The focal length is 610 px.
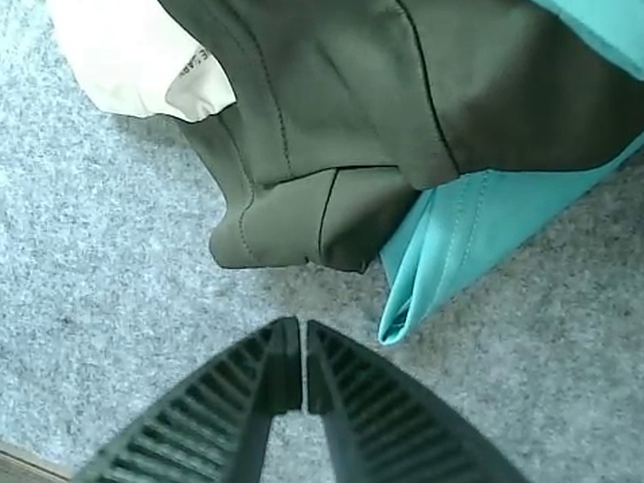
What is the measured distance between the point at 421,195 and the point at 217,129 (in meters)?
0.082

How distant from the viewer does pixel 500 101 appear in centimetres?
14.7

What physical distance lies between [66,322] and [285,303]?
103 millimetres

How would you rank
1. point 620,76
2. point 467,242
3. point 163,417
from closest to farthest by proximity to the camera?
point 163,417 → point 620,76 → point 467,242

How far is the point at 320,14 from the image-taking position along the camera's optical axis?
170 mm

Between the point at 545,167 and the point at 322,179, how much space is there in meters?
0.068

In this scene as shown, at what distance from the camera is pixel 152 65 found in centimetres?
20.1

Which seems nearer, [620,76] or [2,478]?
[620,76]

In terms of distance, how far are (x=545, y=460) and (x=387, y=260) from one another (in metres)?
0.086

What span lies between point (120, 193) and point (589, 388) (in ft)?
0.623

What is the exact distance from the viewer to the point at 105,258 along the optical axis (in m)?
0.257

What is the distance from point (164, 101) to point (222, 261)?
0.058 m

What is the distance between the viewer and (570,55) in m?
0.136

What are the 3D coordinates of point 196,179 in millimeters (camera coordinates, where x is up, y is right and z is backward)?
(24, -49, -240)

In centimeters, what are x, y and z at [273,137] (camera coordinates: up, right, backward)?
(3.4, -1.6, -20.0)

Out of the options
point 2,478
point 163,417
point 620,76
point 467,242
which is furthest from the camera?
point 2,478

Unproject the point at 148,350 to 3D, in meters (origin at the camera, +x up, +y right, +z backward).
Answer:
(-0.046, -0.073, -0.258)

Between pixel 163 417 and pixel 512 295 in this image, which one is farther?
pixel 512 295

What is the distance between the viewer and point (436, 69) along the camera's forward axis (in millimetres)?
155

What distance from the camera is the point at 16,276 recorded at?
0.272 meters

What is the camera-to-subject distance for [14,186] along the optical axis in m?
0.265

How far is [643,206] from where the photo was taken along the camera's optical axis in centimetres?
19.3

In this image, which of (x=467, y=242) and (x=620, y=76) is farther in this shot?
(x=467, y=242)
